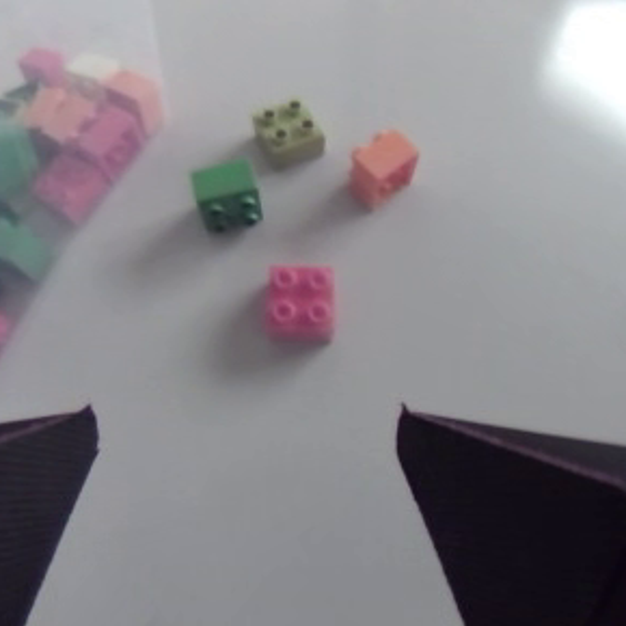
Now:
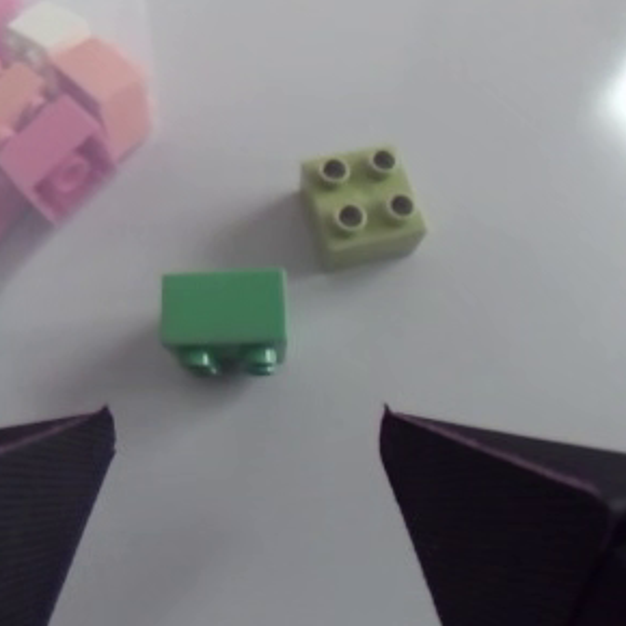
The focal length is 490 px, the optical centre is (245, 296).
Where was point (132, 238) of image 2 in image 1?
[163, 179]
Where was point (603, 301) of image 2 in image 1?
[455, 159]
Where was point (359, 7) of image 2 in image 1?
[273, 29]
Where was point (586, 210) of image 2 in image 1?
[434, 113]
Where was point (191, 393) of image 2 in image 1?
[212, 248]
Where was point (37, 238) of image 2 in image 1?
[102, 193]
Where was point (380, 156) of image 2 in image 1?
[294, 103]
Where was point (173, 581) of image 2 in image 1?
[220, 359]
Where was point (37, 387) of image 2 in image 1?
[119, 268]
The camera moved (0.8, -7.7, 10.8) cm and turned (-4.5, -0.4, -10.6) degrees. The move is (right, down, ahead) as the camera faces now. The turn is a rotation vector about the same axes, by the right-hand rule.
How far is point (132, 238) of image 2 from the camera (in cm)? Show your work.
Match in image 1: (163, 179)
Lens distortion: small
Without the rotation = (163, 179) rotated by (4.5, 0.4, 10.6) degrees = (192, 125)
Disparity in y = 125 - 238 = -113 px
Pixels from centre = 125 - 296 = -171 px
Depth = (focal length * move down - pixels from centre * move ahead) / disparity = (490 * (-7.7) - (-171) * 10.8) / (-113) = (-3773 - (-1846.8)) / (-113) = -1926.2 / (-113) = 17.0 cm
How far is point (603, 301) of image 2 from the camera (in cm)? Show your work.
Match in image 1: (455, 159)
Lens distortion: too large to triangulate
Depth by eye ~ 14.5 cm
